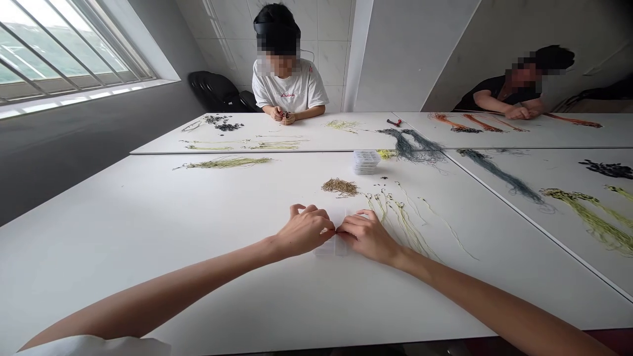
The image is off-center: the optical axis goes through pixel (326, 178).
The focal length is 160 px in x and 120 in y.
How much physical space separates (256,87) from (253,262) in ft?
3.613

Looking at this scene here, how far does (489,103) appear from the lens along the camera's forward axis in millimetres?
920

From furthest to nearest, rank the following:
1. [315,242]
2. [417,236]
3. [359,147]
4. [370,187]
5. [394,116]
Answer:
[394,116]
[359,147]
[370,187]
[417,236]
[315,242]

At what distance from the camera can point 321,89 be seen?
88.5cm

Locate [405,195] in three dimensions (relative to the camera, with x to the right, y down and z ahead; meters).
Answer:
(0.223, 0.065, 0.441)

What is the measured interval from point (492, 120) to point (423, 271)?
125.5cm

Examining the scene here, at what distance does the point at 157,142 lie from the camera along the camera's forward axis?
0.649 metres

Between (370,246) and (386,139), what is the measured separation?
0.610m

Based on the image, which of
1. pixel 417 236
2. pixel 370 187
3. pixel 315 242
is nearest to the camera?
pixel 315 242

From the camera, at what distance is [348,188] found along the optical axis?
45.3cm

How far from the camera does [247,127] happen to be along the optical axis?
79.8cm

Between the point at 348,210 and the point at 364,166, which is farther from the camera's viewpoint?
the point at 364,166

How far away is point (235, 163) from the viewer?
54.3cm

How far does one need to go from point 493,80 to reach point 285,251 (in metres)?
1.800

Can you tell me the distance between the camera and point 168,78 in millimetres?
1047

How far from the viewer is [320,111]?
95.5 centimetres

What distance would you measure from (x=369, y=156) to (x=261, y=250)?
15.04 inches

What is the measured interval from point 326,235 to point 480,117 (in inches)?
52.70

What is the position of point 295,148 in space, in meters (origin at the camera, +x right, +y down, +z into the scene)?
(-0.122, -0.154, 0.624)

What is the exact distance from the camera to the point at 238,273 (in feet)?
0.719

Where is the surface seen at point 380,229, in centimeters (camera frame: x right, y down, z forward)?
(10.0, 12.7, 28.7)

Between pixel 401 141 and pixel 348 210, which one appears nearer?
pixel 348 210

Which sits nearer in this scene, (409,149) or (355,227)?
(355,227)
